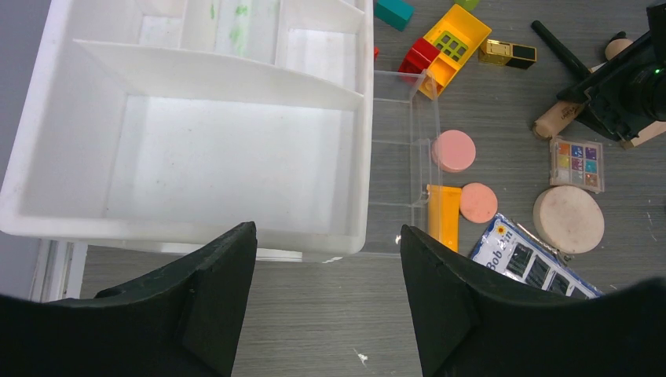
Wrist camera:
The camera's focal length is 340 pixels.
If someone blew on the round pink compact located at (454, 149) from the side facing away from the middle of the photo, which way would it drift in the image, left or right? left
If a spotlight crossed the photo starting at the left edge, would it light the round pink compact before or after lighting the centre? after
